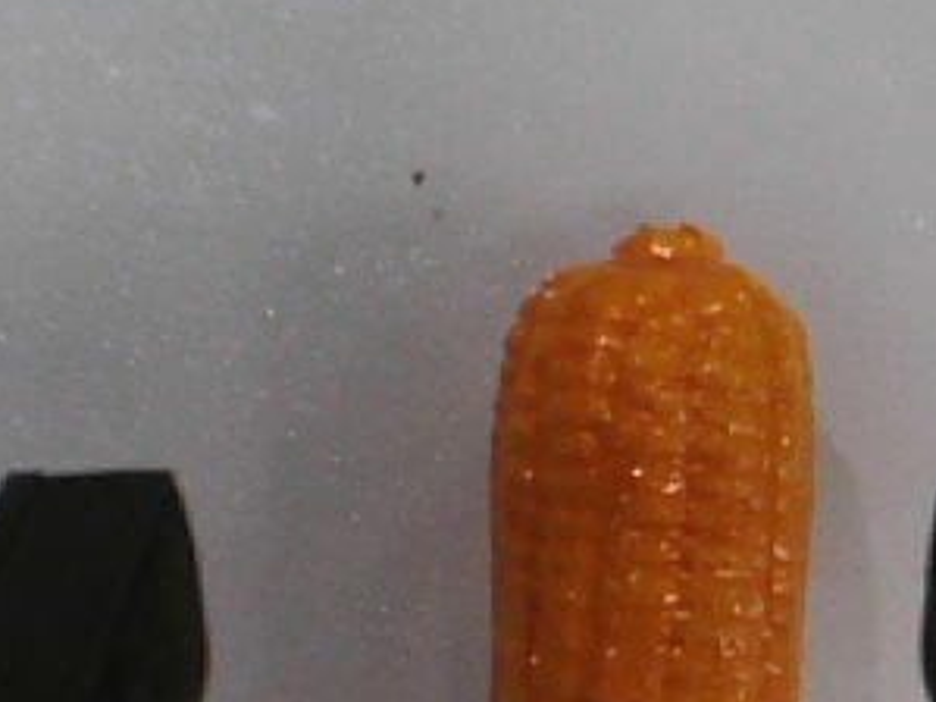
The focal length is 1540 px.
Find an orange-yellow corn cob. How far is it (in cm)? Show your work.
Pixel: (655, 390)
Opposite edges: (496, 591), (802, 600)
Apparent size = sqrt((802 - 496)**2 + (600 - 591)**2) = 306 px
Physical size ~ 3.9 cm
Distance = focal length * physical size / apparent size = 1540 * 3.9 / 306 = 19.6 cm
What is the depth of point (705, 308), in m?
0.205
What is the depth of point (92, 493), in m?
0.106
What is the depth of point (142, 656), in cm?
9.5
